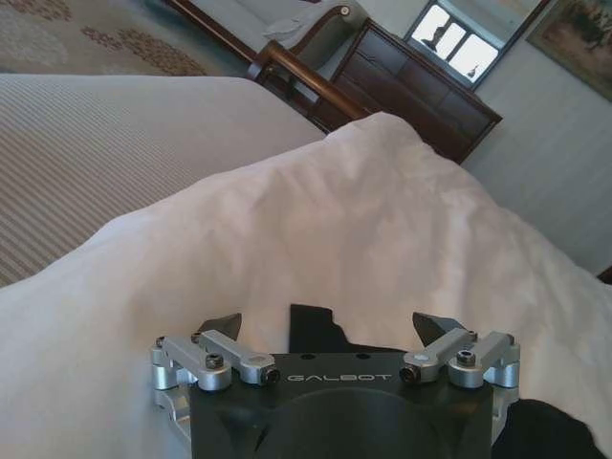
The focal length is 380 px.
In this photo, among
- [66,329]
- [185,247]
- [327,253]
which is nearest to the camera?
[66,329]

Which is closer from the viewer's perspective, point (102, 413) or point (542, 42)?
point (102, 413)

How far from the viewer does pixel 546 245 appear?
47.06 inches

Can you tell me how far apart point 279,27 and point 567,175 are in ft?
8.18

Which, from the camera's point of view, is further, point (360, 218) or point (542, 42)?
point (542, 42)

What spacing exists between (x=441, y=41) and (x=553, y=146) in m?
1.20

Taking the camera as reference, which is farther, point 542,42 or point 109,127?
point 542,42

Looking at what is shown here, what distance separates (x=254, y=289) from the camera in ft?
0.77

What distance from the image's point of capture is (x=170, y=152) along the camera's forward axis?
68.3 cm

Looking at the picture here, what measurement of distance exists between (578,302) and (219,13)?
2696 millimetres

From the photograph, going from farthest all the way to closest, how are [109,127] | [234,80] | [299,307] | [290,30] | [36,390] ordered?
[290,30]
[234,80]
[109,127]
[299,307]
[36,390]

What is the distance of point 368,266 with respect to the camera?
401 millimetres

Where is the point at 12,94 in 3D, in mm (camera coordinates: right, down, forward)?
(-442, -210, 560)

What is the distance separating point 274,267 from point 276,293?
0.02m

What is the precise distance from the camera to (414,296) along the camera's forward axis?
1.358ft

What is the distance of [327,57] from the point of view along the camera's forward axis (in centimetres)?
298.5

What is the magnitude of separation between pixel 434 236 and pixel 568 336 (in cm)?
27.6

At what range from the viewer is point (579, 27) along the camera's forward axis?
2627 millimetres

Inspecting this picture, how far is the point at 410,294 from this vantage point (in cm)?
41.5

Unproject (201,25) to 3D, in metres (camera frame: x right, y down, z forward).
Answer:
(-0.762, -1.495, 2.671)

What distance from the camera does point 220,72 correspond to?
274.9 centimetres

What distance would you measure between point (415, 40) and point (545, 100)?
109.1 cm

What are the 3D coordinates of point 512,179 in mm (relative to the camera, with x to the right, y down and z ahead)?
(1687, -460, 3109)
